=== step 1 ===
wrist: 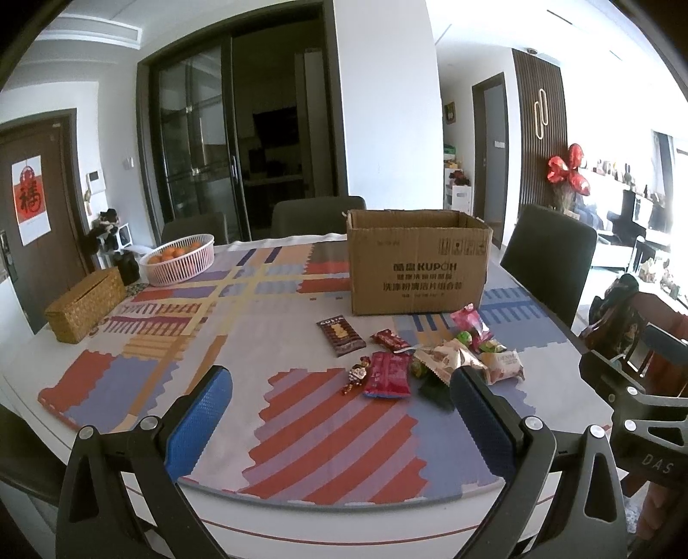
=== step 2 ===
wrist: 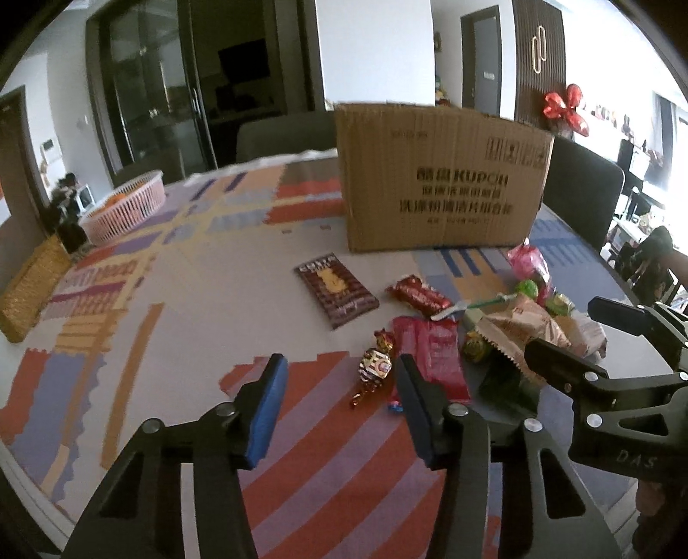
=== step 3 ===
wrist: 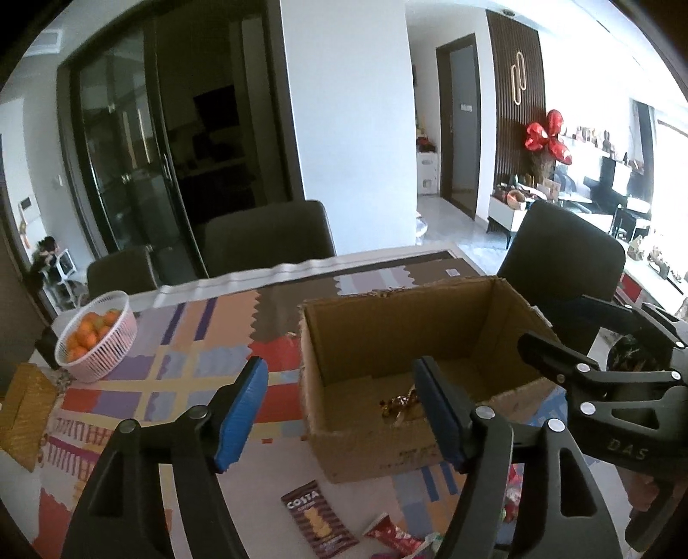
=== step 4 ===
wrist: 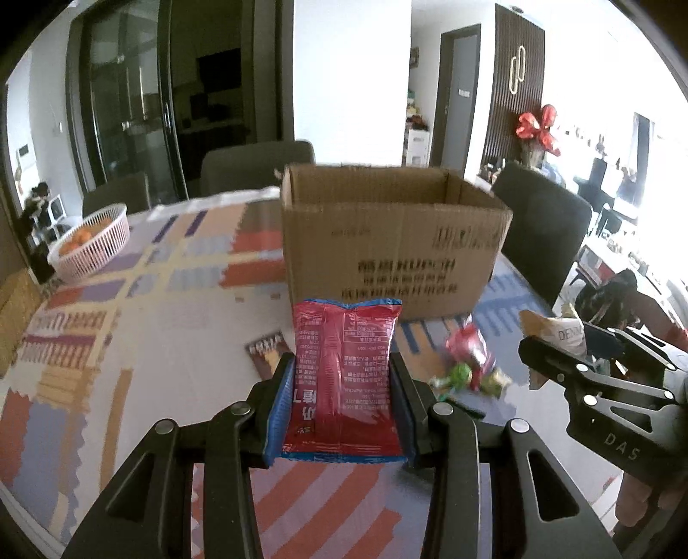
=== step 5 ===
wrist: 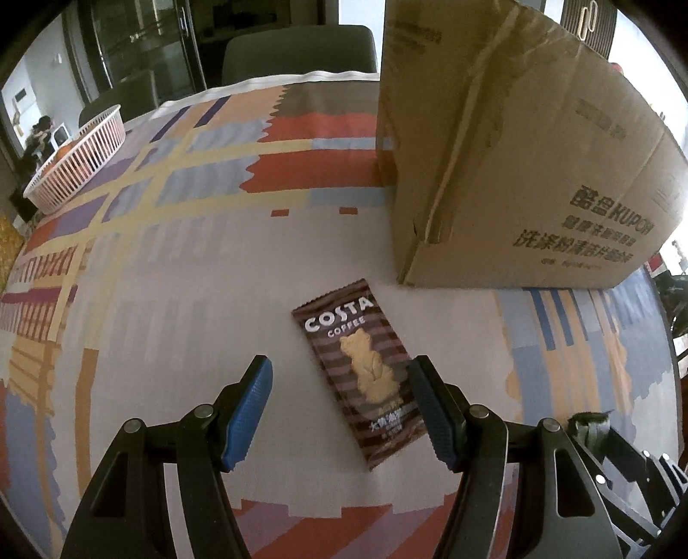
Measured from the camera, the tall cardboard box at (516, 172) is 7.3 cm away.
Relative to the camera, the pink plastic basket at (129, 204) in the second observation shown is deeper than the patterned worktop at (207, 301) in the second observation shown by 15.2 cm.
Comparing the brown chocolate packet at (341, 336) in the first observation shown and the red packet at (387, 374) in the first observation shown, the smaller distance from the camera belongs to the red packet.
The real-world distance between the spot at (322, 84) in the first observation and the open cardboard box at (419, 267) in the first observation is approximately 159.1 cm.
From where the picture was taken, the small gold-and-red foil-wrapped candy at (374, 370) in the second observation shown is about 16.9 cm away.
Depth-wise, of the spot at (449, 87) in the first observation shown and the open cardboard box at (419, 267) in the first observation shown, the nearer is the open cardboard box at (419, 267) in the first observation shown.
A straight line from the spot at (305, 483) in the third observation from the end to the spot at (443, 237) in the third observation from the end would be 241.8 cm long.
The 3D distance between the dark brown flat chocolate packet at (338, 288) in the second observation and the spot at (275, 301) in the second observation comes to 6.0 cm.
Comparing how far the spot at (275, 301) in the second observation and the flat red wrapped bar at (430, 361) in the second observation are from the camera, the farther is the spot at (275, 301) in the second observation.
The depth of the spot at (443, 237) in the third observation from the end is 231.8 cm.
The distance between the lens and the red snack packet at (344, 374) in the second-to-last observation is 10.8 cm.
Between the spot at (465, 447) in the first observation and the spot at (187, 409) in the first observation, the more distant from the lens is the spot at (465, 447) in the first observation.
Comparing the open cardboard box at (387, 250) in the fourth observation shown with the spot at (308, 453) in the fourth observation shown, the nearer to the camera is the spot at (308, 453) in the fourth observation shown.
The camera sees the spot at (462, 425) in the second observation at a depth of 6.6 cm.
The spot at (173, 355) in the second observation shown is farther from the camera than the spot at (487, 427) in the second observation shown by 14.1 cm.
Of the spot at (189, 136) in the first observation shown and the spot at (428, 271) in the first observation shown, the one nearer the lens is the spot at (428, 271) in the first observation shown.
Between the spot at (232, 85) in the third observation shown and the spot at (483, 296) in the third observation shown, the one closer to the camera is the spot at (483, 296) in the third observation shown.
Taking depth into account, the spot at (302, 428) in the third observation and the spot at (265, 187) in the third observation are 142.9 cm apart.
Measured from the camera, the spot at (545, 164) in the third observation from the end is 174.3 cm away.
